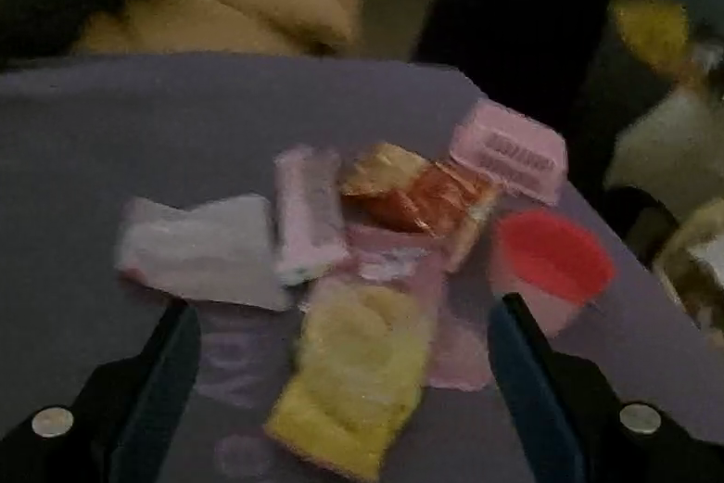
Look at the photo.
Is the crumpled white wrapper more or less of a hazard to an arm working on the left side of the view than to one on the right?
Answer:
More
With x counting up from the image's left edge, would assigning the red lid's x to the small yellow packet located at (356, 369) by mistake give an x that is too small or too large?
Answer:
Too large
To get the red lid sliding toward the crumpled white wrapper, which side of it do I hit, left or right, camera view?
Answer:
Right
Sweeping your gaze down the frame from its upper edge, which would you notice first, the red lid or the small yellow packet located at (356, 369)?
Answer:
The red lid
